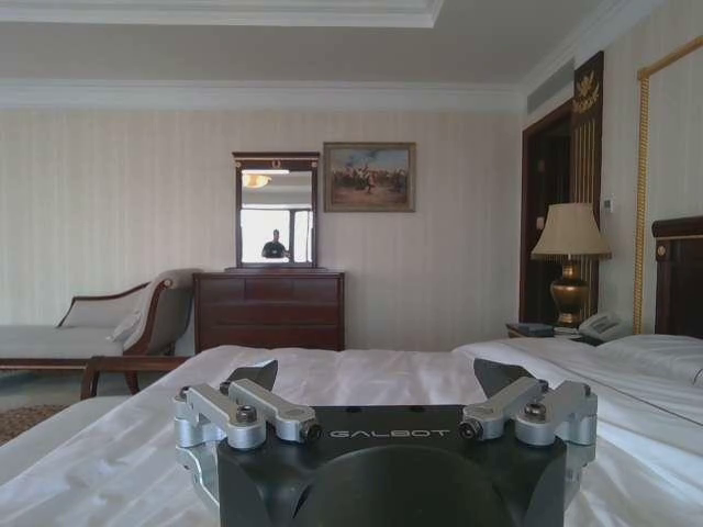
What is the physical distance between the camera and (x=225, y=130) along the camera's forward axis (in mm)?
3705

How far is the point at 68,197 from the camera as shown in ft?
12.05

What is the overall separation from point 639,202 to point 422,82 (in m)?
2.10

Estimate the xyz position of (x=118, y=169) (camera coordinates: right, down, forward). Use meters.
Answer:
(-2.015, -0.855, 3.682)

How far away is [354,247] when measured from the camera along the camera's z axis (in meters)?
3.78

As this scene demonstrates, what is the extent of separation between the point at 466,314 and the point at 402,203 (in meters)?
1.13

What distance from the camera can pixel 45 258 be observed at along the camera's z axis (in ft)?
12.08

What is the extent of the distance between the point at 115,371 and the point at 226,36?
2.27 meters

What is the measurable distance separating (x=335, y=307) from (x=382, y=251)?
0.76 metres

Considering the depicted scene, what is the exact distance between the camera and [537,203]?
364.4 cm

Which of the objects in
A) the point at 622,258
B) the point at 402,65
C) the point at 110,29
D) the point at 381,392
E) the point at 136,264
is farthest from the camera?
the point at 136,264

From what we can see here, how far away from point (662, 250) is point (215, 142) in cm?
328.5

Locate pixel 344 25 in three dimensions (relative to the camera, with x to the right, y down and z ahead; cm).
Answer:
(-6.0, -156.6, 276.4)

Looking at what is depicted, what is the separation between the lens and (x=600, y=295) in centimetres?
262.5

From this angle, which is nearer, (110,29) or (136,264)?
(110,29)

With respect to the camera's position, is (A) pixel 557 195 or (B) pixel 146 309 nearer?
(B) pixel 146 309

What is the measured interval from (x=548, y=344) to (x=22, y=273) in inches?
162.17

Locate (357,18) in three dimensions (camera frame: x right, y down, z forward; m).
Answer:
(0.025, -1.602, 2.741)

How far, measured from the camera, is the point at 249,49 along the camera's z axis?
3.08 metres

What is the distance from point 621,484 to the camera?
31.54 inches

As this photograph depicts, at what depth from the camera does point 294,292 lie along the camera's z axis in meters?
3.30

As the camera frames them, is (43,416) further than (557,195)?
No

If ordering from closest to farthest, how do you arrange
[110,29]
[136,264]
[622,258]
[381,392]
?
[381,392] < [622,258] < [110,29] < [136,264]
